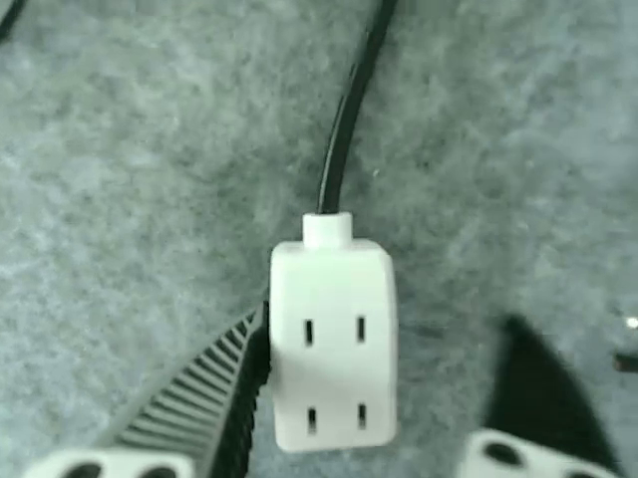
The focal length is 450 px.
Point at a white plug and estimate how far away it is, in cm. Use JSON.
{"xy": [333, 296], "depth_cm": 9.6}
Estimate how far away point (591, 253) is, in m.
0.11
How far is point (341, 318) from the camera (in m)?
0.10
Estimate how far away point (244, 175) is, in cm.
10.3
